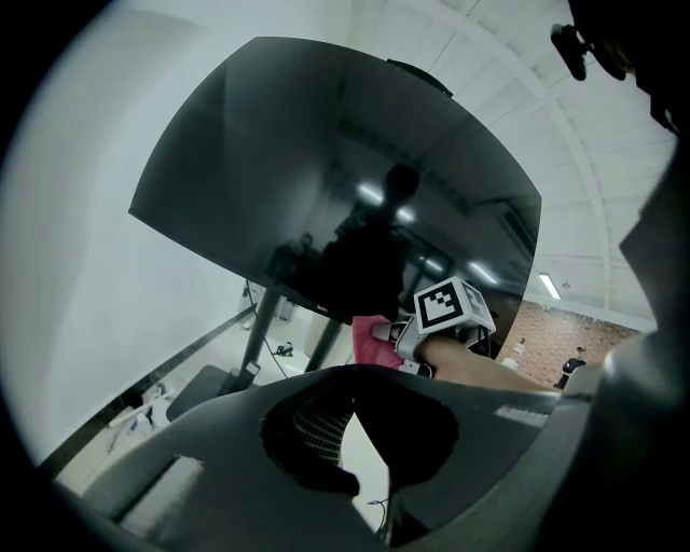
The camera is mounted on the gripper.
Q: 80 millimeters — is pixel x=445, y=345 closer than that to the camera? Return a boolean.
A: false
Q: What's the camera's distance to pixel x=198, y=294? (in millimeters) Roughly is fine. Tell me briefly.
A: 869 millimeters.
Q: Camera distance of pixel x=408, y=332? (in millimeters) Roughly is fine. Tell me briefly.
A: That's 210 millimeters.
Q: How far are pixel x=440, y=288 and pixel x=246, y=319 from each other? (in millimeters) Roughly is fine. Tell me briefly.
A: approx 1972 millimeters
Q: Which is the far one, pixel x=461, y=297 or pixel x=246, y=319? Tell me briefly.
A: I'd go with pixel x=246, y=319.
